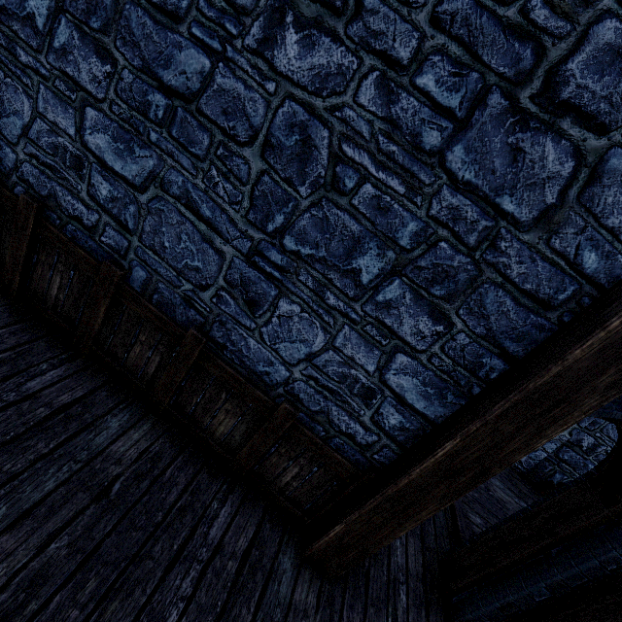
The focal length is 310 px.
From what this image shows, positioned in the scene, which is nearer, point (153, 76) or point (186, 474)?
point (153, 76)

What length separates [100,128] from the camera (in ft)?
7.84

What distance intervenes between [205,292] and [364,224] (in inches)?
55.2

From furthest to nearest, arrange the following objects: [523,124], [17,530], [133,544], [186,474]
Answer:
[186,474], [133,544], [17,530], [523,124]

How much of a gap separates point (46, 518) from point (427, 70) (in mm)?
3711

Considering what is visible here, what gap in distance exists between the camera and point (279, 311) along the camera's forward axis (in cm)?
246

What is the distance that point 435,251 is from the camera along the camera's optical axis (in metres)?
2.03

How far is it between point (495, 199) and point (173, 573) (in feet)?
11.0

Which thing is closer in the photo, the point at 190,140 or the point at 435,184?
the point at 435,184

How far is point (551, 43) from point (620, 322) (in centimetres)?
149

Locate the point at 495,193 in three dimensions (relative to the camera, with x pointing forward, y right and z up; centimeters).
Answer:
(185, 110, 70)

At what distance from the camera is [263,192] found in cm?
221

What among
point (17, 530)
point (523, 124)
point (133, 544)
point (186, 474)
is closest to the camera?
point (523, 124)

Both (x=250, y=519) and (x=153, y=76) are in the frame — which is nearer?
(x=153, y=76)

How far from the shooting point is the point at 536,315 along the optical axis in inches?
78.3

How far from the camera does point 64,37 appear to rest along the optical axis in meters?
2.24

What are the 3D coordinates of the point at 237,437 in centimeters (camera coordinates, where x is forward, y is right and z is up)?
(298, -70, -121)

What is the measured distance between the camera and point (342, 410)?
2.59 metres

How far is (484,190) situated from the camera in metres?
1.86

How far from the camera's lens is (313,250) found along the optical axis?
7.36 ft

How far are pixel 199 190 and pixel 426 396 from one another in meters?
2.30

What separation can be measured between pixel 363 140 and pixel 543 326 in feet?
5.40

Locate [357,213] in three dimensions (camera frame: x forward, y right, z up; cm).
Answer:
(209, 31, 66)
